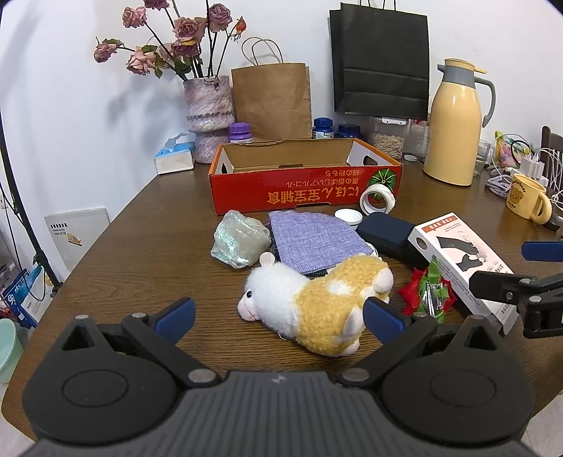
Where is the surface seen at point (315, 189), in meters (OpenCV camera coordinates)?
(0.057, -0.072, 0.417)

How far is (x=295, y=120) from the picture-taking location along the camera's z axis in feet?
2.17

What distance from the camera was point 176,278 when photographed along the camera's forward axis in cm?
29.6

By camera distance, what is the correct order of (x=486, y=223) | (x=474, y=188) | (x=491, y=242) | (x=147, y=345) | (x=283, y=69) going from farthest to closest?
1. (x=283, y=69)
2. (x=474, y=188)
3. (x=486, y=223)
4. (x=491, y=242)
5. (x=147, y=345)

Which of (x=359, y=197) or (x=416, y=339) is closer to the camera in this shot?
(x=416, y=339)

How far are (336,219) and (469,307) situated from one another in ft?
0.67

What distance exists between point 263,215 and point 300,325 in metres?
0.26

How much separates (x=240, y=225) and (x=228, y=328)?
10.9 cm

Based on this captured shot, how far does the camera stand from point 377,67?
553 mm

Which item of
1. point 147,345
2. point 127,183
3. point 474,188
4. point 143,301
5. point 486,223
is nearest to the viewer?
point 147,345

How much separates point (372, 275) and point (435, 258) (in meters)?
0.09

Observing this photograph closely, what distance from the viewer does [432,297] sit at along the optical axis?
0.687 ft

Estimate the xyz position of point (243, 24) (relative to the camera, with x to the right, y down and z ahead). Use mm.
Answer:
(-76, -438, 416)

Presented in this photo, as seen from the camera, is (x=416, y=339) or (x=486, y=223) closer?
(x=416, y=339)

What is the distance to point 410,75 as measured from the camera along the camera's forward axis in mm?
552

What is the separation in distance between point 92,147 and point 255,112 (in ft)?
2.02

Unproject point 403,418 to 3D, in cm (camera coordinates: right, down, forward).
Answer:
(2.4, 3.6, 3.8)

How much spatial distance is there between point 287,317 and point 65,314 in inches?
10.90

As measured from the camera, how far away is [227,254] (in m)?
0.28

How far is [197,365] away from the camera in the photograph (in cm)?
6.3

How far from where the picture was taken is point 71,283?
283mm

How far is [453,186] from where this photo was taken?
20.75 inches

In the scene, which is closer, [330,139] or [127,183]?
[330,139]
